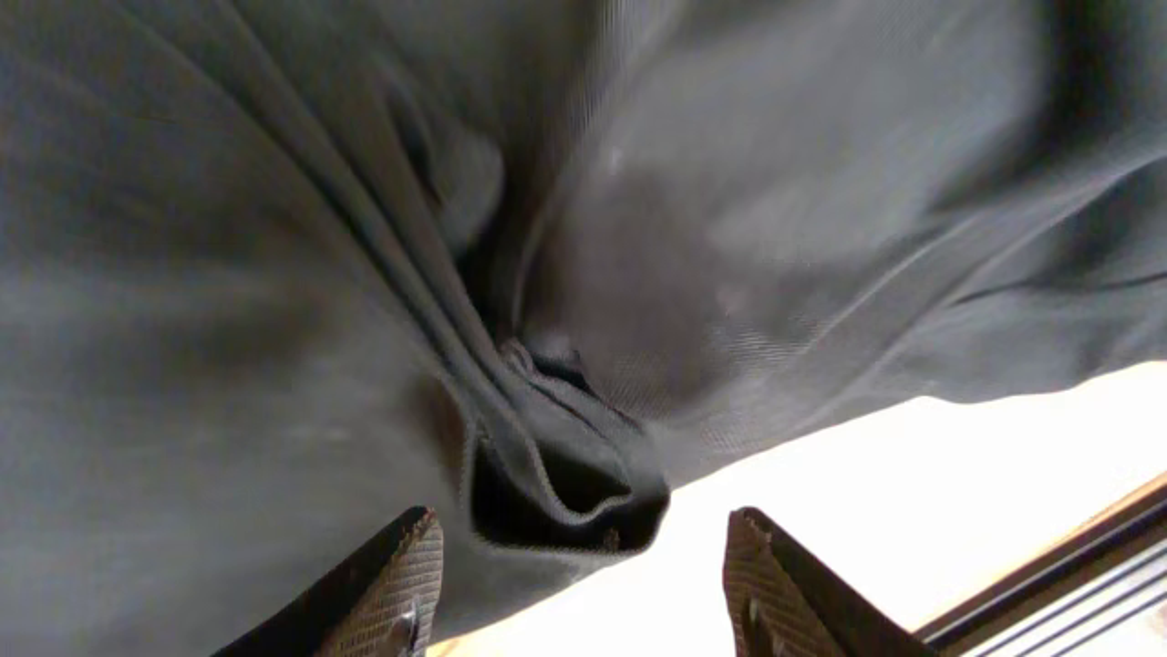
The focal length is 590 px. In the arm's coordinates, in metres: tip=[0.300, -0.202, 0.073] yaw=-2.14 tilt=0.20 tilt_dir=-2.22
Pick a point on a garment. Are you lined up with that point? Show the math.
Garment: at (471, 258)
Where the gripper would land: (538, 376)
Offset right in the picture ≈ -0.013 m
Offset up in the picture ≈ 0.025 m
Picture right, in the arm's axes = (cos(yaw), sin(yaw)) = (cos(-2.14), sin(-2.14)) = (-0.539, -0.842)
Picture up, in the arm's axes = (-sin(yaw), cos(yaw)) = (0.842, -0.539)
Move = offset right · picture right + offset up · picture up = -0.013 · (-0.539, -0.842) + 0.025 · (0.842, -0.539) = (0.028, -0.003) m
Goal = tip + move = (0.300, -0.202) + (0.028, -0.003) = (0.328, -0.205) m
Distance to move = √(0.028² + (-0.003)²) = 0.028 m
Lined up (within 0.02 m)? 0.028 ≥ 0.02, so no
